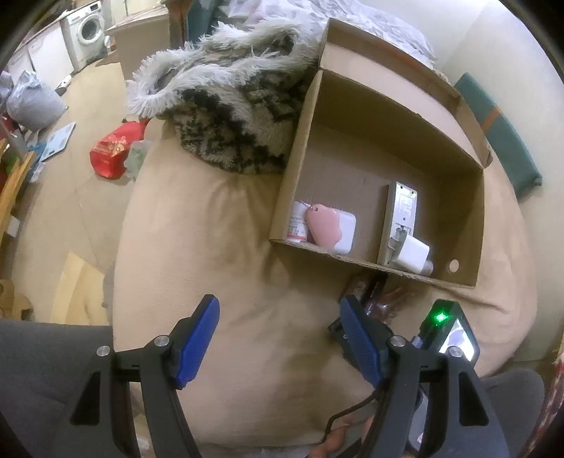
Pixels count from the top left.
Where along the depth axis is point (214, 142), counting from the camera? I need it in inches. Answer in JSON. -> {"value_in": 10.1}
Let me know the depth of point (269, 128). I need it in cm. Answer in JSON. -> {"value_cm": 23.4}
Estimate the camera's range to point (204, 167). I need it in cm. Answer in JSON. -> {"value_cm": 26.8}
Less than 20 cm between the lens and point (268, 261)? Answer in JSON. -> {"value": false}
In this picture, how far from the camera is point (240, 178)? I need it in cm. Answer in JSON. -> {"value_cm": 27.2}
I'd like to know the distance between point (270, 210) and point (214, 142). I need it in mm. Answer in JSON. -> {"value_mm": 118}
